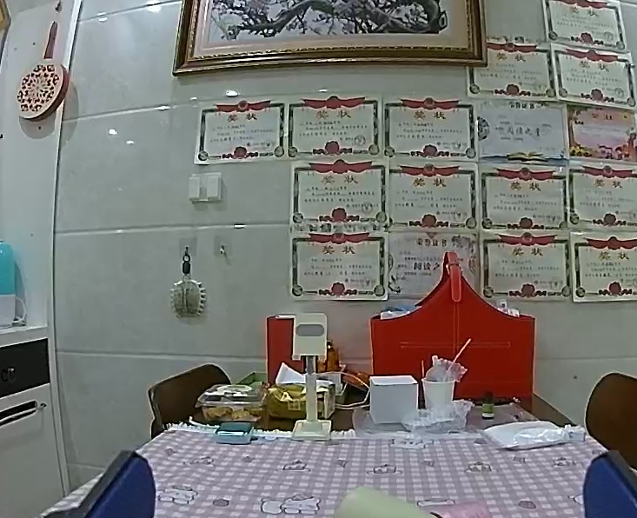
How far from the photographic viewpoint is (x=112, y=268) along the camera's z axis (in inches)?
64.66

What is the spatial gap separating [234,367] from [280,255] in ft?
1.181

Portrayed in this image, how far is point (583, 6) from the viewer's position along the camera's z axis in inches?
57.97

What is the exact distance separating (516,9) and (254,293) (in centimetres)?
121.3

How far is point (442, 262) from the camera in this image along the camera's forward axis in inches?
59.19

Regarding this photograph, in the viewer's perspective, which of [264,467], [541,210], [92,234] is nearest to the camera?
[264,467]

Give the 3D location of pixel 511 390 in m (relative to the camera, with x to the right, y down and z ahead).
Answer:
(0.478, 0.325, 1.250)

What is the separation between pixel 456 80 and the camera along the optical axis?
152.0 centimetres

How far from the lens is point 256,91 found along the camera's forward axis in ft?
5.265

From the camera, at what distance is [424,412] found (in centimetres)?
105.5

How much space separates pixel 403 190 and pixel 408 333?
442 millimetres

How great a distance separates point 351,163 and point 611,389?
37.04 inches

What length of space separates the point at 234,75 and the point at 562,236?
1.114 metres

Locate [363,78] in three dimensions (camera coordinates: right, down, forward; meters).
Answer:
(0.128, -0.546, 1.560)

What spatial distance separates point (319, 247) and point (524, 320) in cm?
61.2

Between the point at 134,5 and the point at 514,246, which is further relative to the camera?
the point at 134,5

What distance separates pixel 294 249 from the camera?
5.131 ft

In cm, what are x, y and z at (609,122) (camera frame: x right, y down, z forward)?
(88.3, -44.0, 144.8)

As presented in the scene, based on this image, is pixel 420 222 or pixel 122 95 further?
pixel 122 95

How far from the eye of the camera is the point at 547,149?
4.833ft

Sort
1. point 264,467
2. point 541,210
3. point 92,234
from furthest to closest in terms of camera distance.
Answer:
point 92,234 → point 541,210 → point 264,467

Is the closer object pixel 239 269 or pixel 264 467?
pixel 264 467

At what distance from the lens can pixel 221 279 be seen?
1.590 meters
